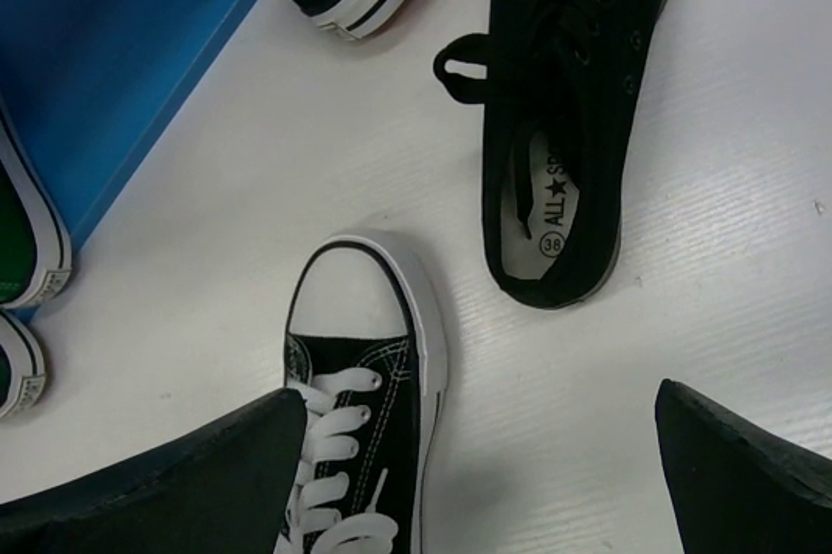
Q1. how far forward must the claw go to be level with the black sneaker at pixel (575, 8)
I need it in m.
A1. 0.184

Q2. how far forward must the claw go to be level with the shoe at pixel (367, 365)
I need it in m.
A2. 0.097

Q3. left or right for the shoe at pixel (367, 365)
A3. left

